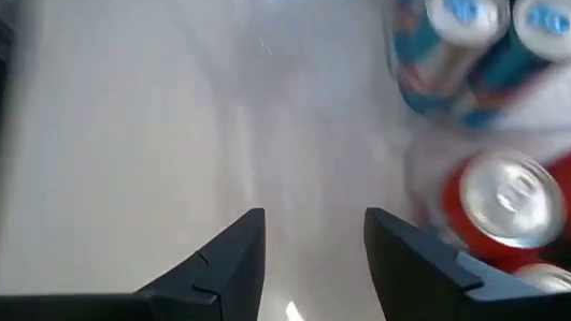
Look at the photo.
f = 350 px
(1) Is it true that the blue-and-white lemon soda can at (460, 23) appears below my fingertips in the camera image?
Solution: no
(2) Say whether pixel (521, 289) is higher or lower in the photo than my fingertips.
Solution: lower
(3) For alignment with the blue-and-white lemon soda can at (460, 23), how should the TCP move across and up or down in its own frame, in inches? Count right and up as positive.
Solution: 3.6, 2.4
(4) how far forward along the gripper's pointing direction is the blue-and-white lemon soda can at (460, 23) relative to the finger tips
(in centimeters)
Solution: 12.8
